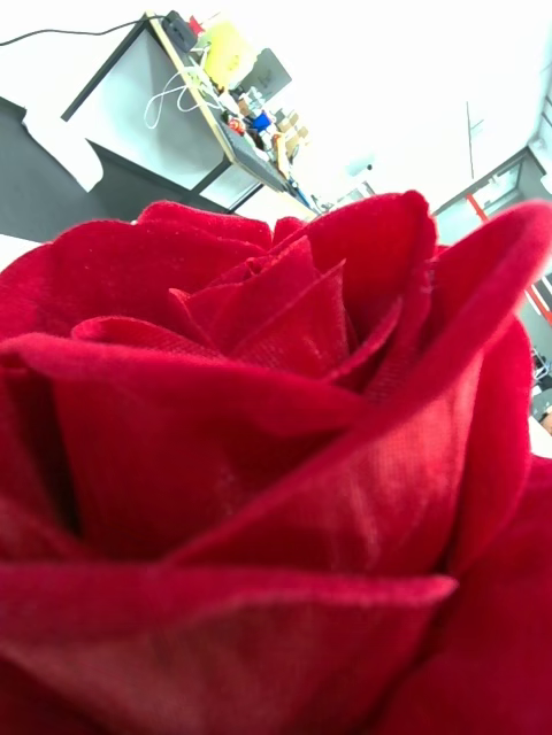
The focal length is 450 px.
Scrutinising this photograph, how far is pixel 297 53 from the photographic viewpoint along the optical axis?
2350mm

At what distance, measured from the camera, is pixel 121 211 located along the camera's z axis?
89.57 inches

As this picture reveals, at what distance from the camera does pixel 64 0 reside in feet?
5.438

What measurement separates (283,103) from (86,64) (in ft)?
3.732

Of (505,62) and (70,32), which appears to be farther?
(505,62)

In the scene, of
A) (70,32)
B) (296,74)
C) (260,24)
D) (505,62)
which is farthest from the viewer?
(505,62)

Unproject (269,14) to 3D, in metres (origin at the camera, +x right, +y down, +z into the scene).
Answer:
(-0.019, -1.661, 2.087)

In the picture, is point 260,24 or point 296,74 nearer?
point 260,24

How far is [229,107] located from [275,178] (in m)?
0.366

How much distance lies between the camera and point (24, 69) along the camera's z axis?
1.812m

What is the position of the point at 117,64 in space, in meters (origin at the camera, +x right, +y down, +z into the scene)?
(-0.694, -1.355, 1.987)

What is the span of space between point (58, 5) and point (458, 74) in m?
2.634

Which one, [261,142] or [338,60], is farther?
[338,60]

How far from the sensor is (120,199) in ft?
7.618

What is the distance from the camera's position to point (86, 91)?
203.2 cm

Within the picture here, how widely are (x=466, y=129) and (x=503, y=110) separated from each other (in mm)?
342

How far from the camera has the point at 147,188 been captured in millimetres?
2638

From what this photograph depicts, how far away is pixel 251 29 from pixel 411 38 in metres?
1.109

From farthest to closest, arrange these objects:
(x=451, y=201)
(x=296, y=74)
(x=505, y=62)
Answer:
(x=451, y=201), (x=505, y=62), (x=296, y=74)

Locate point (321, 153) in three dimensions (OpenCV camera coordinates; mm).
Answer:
(282, -1272, 2653)

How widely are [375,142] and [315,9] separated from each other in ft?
4.385

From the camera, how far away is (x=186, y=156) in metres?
2.731

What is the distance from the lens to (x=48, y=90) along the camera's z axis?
6.381ft
